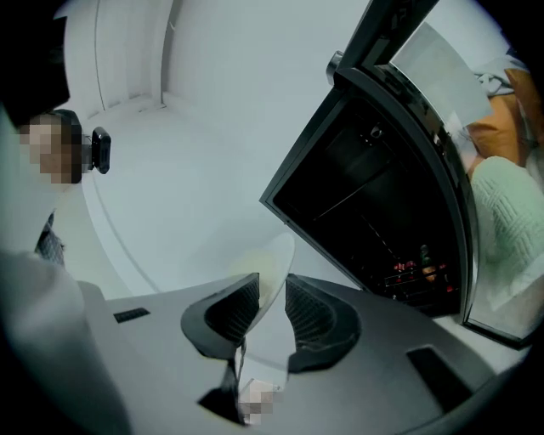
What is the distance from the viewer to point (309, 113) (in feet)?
1.669

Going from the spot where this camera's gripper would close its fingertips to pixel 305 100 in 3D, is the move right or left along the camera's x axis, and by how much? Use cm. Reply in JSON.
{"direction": "right", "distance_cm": 16.7}

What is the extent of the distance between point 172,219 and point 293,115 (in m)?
0.789

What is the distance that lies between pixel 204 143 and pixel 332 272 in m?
1.261

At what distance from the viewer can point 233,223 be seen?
0.648m

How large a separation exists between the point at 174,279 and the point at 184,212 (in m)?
0.319

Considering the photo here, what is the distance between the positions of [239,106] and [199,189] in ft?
1.855

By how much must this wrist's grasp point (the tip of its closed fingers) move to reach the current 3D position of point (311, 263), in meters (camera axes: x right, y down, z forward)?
(0.237, 0.237, 0.590)

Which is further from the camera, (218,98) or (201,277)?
(218,98)

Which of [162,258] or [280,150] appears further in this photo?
[280,150]

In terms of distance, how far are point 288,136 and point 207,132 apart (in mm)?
708

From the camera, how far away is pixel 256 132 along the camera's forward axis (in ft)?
2.359

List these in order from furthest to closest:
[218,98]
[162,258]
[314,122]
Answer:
[218,98] → [162,258] → [314,122]

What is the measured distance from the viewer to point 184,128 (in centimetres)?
83.2

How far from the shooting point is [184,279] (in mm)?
448

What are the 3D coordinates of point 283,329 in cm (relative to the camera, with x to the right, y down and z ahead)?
(5.7, 55.2, 49.0)

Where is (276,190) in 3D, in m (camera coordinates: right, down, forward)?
(0.012, -0.057, 0.314)

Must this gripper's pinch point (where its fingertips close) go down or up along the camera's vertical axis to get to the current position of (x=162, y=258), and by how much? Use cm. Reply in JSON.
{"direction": "down", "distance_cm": 14.4}

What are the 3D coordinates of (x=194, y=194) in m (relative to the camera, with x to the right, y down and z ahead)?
(-0.420, -0.102, 0.634)

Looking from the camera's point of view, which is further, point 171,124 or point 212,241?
point 171,124

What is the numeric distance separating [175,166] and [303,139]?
81.4 centimetres

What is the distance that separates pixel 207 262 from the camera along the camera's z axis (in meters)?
0.520

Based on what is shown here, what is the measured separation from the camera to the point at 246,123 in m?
0.704

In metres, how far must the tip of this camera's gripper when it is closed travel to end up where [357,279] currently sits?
0.452

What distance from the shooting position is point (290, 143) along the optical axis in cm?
66.0

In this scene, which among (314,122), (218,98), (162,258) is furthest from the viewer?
(218,98)

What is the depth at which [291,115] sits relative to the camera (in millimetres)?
559
